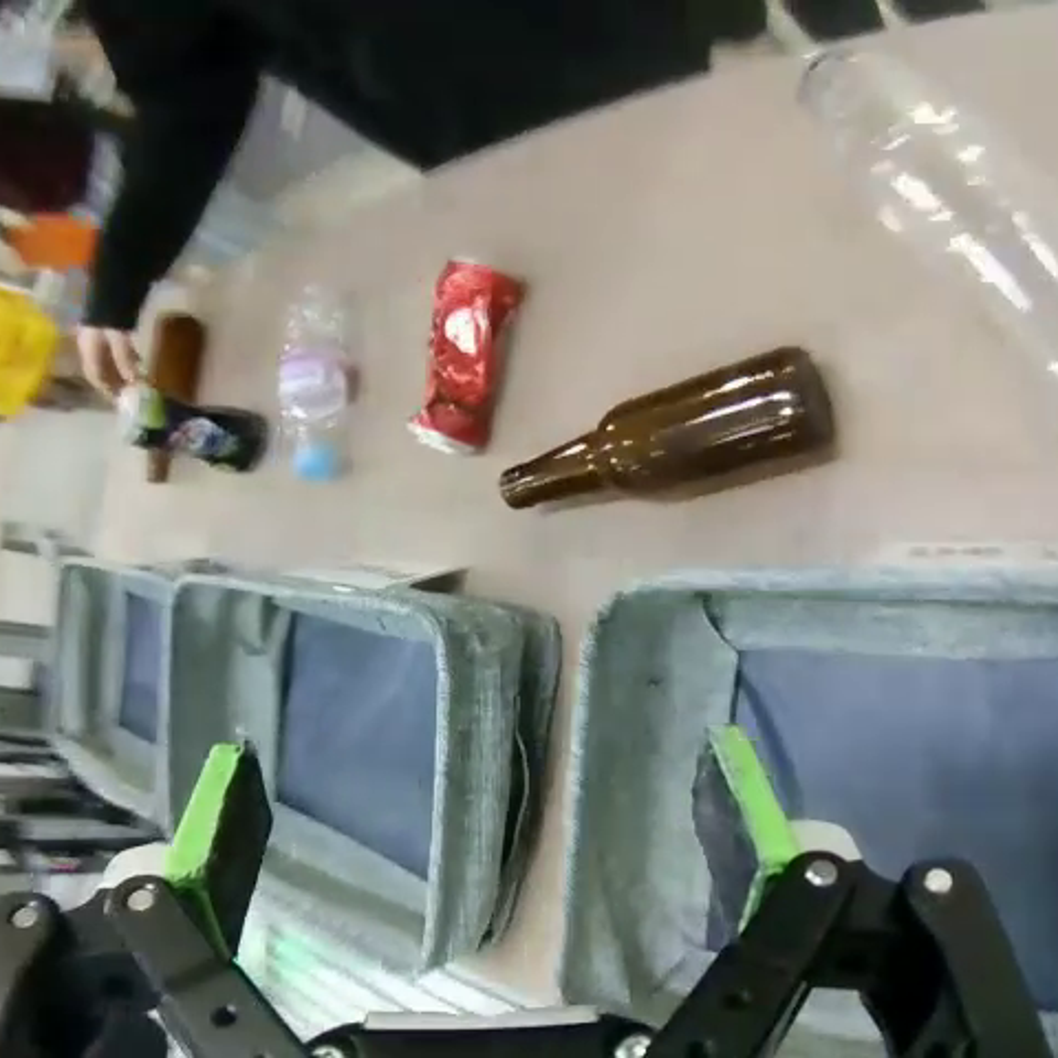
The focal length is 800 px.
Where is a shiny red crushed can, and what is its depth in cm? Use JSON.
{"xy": [468, 355], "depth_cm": 51.3}
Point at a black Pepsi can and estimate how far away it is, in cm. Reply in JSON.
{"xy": [203, 430], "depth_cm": 69.5}
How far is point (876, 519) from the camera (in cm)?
35.2
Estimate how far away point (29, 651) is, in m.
2.295
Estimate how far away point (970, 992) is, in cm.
6.7
